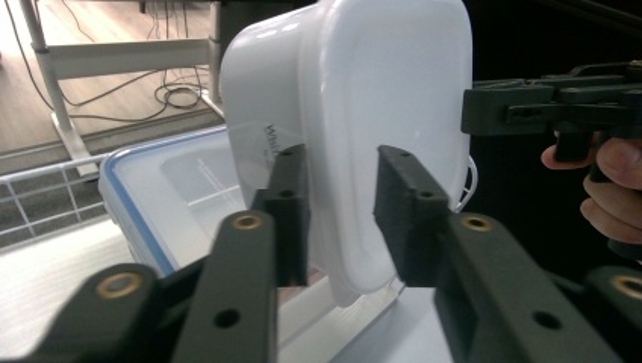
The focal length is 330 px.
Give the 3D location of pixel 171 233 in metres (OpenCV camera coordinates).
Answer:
(-0.073, 0.026, 0.161)

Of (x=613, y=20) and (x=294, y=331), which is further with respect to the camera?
(x=613, y=20)

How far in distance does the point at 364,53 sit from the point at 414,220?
0.077 m

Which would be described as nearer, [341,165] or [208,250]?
[341,165]

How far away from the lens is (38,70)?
1.781 meters

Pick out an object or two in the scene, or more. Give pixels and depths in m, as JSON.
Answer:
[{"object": "blue seal", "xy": [124, 204], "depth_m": 0.171}, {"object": "container", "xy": [379, 97], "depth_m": 0.144}]

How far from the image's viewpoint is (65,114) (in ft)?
4.655

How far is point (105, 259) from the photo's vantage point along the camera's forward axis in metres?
0.215

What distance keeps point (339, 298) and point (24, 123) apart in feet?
6.289

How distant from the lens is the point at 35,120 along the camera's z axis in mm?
1506

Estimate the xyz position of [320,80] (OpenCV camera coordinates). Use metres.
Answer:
(0.000, -0.034, 0.110)

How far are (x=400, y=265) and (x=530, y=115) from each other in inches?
4.89

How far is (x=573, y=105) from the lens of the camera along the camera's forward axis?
0.155 meters

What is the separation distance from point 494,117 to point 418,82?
44 millimetres

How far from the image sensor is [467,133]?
7.64 inches

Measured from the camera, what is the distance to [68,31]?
220.3 centimetres

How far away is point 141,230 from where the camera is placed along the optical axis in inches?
6.34
